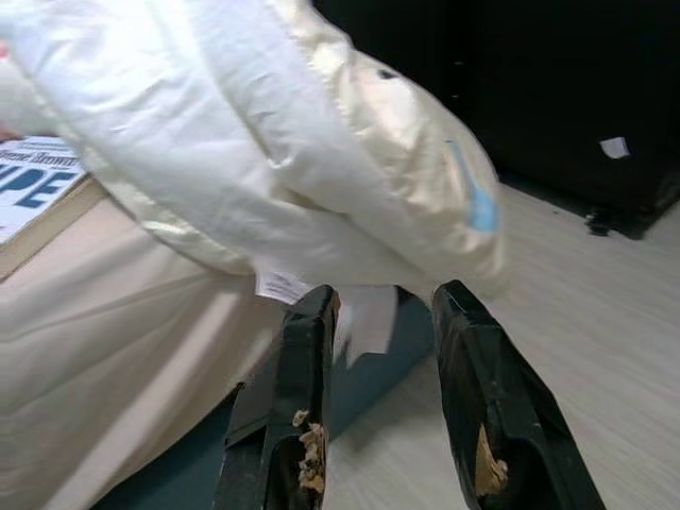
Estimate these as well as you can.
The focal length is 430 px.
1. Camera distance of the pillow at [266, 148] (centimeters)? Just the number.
27
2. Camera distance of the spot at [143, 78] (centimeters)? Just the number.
27
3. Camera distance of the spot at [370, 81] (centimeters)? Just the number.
26
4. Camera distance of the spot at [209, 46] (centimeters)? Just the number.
26
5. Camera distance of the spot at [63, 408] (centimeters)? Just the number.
28
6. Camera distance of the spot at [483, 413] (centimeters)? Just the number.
7
